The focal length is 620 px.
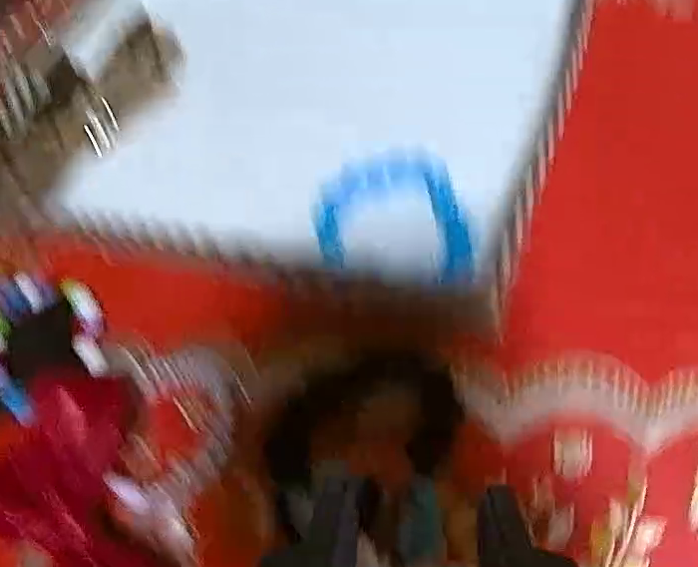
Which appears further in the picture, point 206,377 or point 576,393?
point 206,377

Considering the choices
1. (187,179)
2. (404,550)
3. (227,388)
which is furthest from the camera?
(187,179)

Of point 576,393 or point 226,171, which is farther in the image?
point 226,171

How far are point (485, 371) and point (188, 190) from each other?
0.162 m

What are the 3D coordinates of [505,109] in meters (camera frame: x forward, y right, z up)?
(0.247, 0.065, 0.075)

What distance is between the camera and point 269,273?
22.1cm

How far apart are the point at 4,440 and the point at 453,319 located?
0.684 ft

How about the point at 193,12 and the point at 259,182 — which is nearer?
the point at 259,182

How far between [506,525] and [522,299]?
0.376 feet

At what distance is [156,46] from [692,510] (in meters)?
0.341

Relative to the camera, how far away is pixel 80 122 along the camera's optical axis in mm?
314

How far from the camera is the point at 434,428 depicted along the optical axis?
0.191m

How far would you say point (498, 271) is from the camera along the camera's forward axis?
0.172 metres

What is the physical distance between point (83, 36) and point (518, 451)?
15.19 inches

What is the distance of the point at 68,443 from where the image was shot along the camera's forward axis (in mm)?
204

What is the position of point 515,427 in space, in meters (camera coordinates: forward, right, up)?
(0.183, 0.052, -0.045)

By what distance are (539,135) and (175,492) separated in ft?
0.645

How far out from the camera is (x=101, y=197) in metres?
0.297

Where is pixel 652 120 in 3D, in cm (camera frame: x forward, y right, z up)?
(22.7, 12.5, 7.1)

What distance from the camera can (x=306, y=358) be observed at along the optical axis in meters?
0.218

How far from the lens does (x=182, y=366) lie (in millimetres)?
232

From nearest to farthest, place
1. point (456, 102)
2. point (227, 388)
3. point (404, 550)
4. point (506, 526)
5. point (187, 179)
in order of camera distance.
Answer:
1. point (506, 526)
2. point (404, 550)
3. point (227, 388)
4. point (456, 102)
5. point (187, 179)

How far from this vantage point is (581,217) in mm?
214
